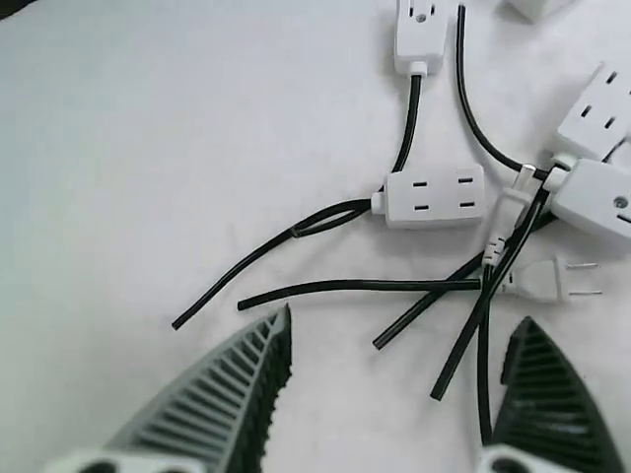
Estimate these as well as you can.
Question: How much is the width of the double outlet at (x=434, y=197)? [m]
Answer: I'd estimate 0.027 m.

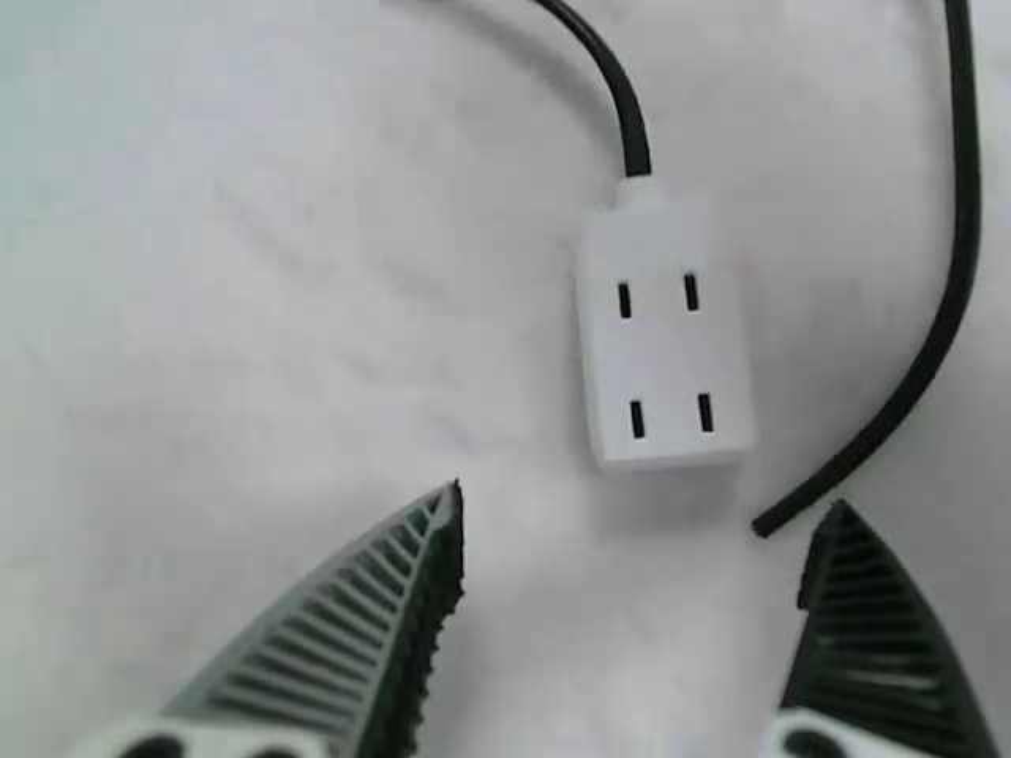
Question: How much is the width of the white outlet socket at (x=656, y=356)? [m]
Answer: I'd estimate 0.033 m.

